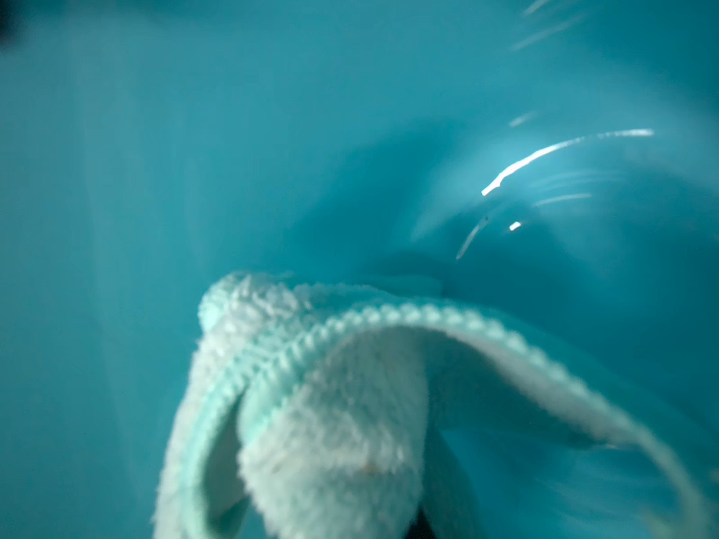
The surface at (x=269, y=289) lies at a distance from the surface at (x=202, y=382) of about 0.02 metres.
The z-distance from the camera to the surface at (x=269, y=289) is 0.06 metres.
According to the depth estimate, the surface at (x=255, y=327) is 0.06 metres from the camera.
